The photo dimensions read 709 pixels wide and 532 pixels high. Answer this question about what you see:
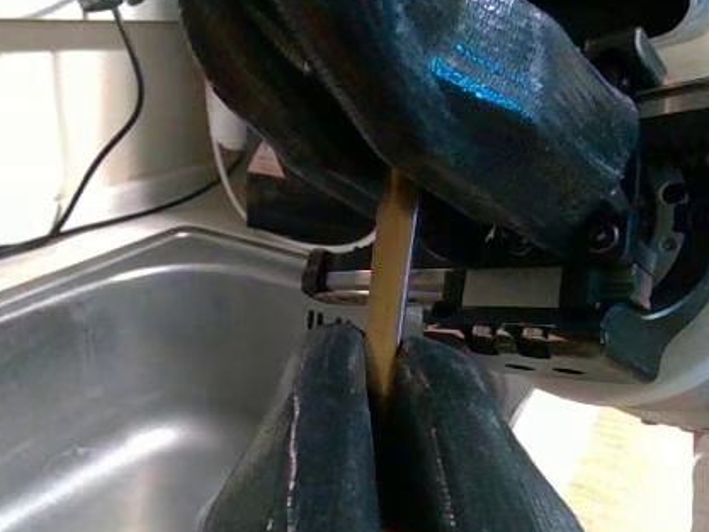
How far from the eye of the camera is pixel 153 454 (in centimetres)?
62.5

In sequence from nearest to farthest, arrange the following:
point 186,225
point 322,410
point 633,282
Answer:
1. point 322,410
2. point 633,282
3. point 186,225

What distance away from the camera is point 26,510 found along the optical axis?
1.736ft

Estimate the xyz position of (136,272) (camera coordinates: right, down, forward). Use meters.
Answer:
(-0.194, 0.006, 0.605)

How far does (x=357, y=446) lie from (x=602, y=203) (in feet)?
0.209

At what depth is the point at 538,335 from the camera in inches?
4.81

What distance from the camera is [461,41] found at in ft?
0.254

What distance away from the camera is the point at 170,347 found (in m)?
0.634

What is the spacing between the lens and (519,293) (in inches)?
5.02

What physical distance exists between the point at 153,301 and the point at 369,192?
0.547 meters

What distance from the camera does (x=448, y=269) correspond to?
14.1 cm

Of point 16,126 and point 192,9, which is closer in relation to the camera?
point 192,9

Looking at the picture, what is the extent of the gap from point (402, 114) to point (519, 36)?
0.061 feet

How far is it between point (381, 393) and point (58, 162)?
2.049 ft

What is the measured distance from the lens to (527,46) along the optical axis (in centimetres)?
8.3

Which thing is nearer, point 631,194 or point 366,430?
point 366,430

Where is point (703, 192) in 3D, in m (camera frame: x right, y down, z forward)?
(0.061, -0.013, 0.127)

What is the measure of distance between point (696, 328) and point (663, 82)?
0.049 meters

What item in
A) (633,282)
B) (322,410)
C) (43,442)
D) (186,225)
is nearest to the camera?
(322,410)

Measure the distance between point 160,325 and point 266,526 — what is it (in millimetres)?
590

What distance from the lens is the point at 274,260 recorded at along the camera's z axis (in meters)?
0.655

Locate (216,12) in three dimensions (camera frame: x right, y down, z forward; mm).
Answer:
(-17, -30, 84)

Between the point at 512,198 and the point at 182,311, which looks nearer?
the point at 512,198
